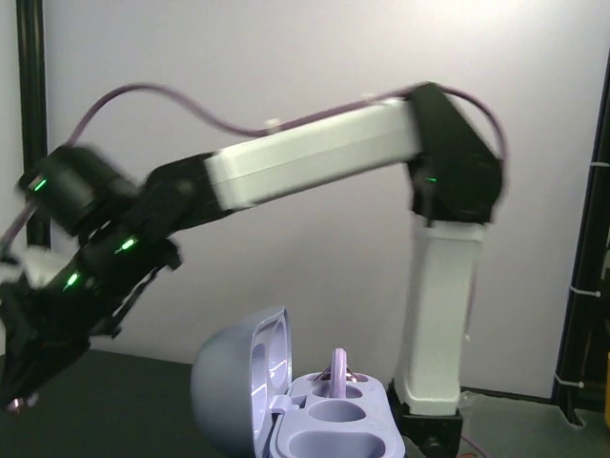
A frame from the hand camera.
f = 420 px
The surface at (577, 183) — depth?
0.632 m from the camera.

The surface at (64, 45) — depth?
0.792 m from the camera.

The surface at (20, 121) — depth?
0.810 m from the camera.

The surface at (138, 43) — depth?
0.756 m from the camera.

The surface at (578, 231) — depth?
0.642 m from the camera.

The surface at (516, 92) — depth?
0.633 m from the camera.

